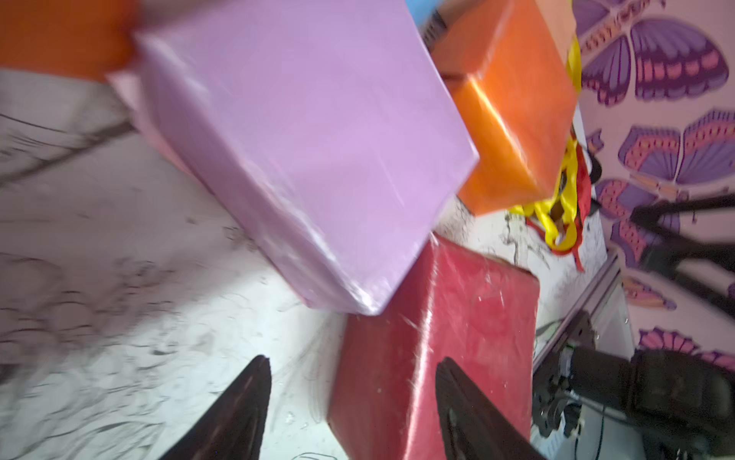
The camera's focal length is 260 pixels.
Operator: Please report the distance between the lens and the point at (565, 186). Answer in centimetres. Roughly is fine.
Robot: ~36 cm
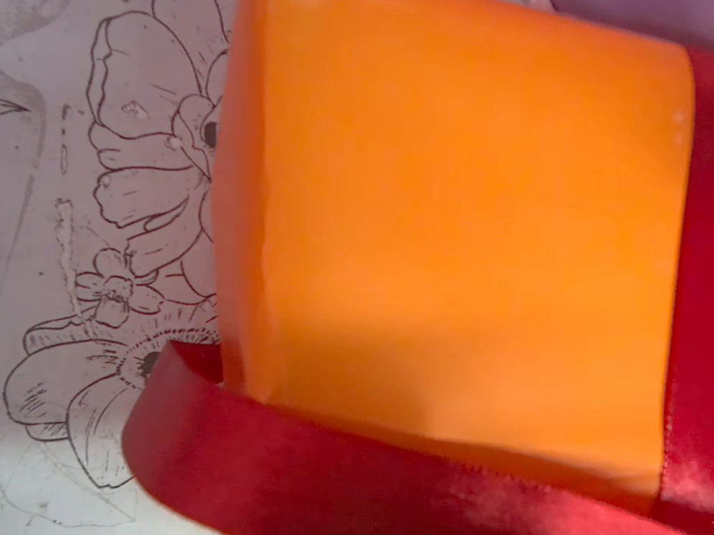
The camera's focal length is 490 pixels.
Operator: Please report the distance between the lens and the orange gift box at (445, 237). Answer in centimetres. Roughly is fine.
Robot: ~8 cm
